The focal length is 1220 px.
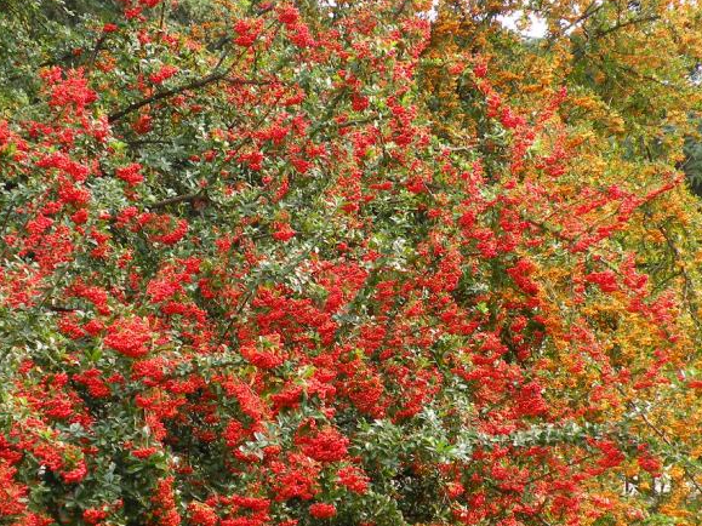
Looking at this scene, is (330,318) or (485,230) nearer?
(330,318)

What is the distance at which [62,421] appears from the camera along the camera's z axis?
3504mm

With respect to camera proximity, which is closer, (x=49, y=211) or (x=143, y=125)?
(x=49, y=211)

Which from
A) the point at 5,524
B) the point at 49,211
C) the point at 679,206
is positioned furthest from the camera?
the point at 679,206

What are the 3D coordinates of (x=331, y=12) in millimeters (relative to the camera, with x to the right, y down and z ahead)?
(-99, -1278, 6329)

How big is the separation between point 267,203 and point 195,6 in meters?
3.07

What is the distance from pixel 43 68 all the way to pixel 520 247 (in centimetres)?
216

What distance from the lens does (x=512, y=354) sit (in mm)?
5472

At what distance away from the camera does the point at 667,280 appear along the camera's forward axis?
6.50 metres

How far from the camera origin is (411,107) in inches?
211

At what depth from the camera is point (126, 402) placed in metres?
3.46

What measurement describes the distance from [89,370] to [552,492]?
188cm

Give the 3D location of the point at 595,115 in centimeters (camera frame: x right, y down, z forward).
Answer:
(140, -84, 702)

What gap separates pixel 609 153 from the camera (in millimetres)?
7062

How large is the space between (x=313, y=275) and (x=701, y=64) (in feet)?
14.8

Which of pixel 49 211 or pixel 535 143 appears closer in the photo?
pixel 49 211

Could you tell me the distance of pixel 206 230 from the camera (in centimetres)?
445

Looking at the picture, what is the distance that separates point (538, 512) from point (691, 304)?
2.14 m

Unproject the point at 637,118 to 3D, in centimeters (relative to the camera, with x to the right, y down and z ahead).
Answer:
(180, -91, 774)

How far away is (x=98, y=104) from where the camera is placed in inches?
191

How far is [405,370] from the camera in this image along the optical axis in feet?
14.4

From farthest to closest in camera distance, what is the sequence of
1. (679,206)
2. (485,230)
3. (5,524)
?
(679,206), (485,230), (5,524)

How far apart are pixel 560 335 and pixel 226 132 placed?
1576mm
